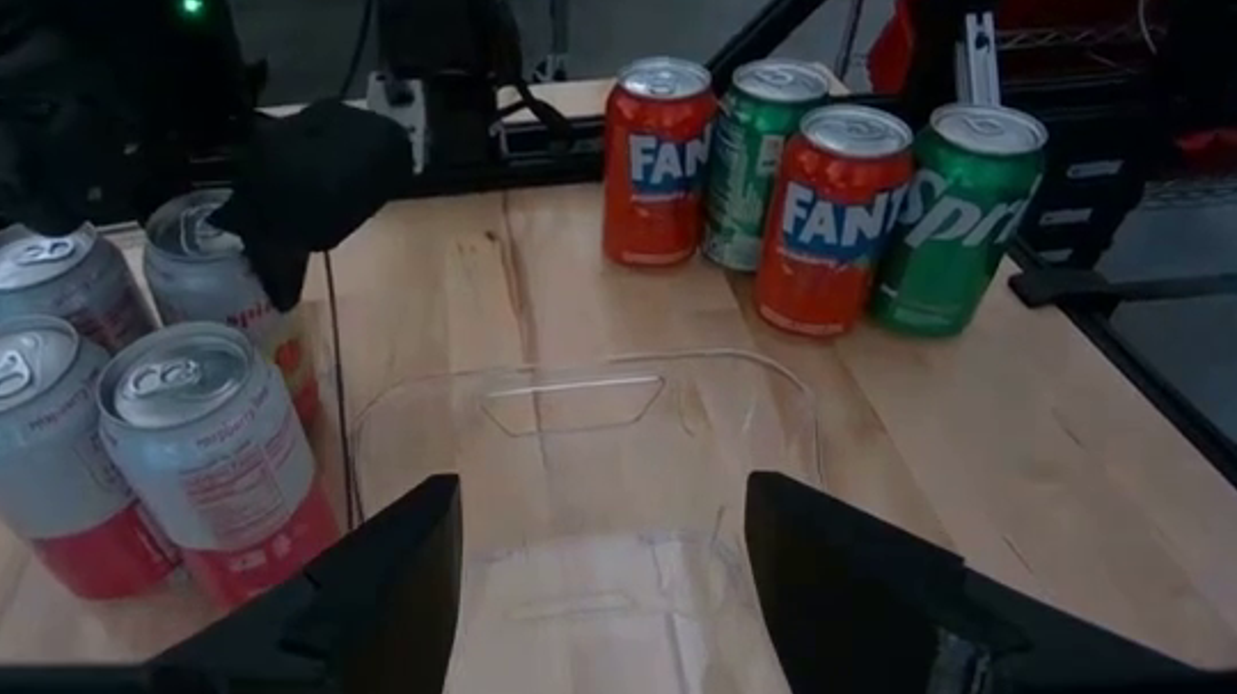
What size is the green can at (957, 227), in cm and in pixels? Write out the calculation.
Actual size ≈ 12.6 cm
Edges: (926, 335), (993, 108)
Size in the image = √((993 - 926)² + (335 - 108)²) = 237 px
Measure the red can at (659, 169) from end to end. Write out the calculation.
Actual size ≈ 12.6 cm
Edges: (657, 265), (662, 59)
Size in the image = √((662 - 657)² + (265 - 59)²) = 206 px
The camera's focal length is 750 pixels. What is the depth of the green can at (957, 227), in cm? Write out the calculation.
Depth = focal length × actual size / size in the image = 750 × 12.6 / 237 = 39.9 cm
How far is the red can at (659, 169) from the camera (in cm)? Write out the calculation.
Depth = focal length × actual size / size in the image = 750 × 12.6 / 206 = 45.9 cm
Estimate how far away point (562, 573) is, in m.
0.344
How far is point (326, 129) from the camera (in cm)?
27.4
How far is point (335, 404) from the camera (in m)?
0.427
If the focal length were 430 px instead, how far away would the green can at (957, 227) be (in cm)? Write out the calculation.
Depth = focal length × actual size / size in the image = 430 × 12.6 / 237 = 22.9 cm
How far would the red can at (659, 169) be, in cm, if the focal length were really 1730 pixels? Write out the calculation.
Depth = focal length × actual size / size in the image = 1730 × 12.6 / 206 = 105.8 cm
